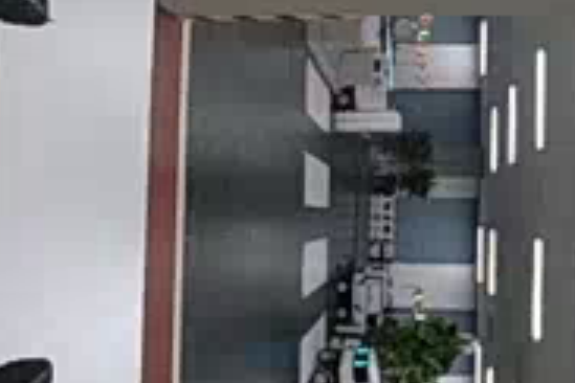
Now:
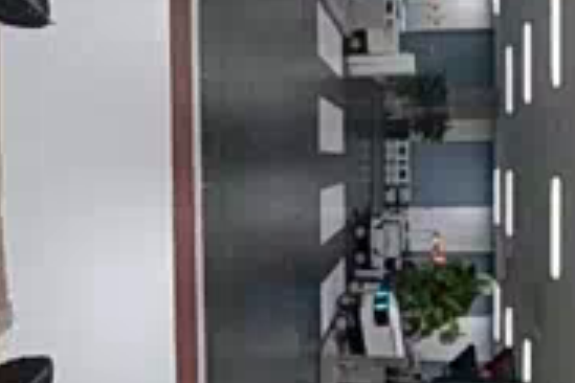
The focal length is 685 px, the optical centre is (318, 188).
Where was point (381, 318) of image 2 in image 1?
[361, 375]
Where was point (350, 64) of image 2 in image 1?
[337, 120]
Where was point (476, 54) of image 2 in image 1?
[462, 114]
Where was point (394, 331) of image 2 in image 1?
out of view
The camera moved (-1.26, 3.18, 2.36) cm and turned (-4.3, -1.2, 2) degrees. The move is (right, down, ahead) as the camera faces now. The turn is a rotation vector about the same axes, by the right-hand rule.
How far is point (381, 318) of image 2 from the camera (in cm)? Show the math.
Match in image 1: (361, 375)
Lens distortion: small
Corrected for the turn = (361, 375) rotated by (4.3, 1.2, -2) degrees = (380, 319)
Shift in x = 380 − 381 = -1 px, too small to triangulate
Depth ≈ 729.6 cm
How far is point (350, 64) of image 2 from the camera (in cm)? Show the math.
Match in image 1: (337, 120)
Lens distortion: small
Corrected for the turn = (337, 120) rotated by (4.3, 1.2, -2) degrees = (348, 67)
Shift in y = 67 − 64 = 3 px, too small to triangulate
Depth ≈ 897.3 cm
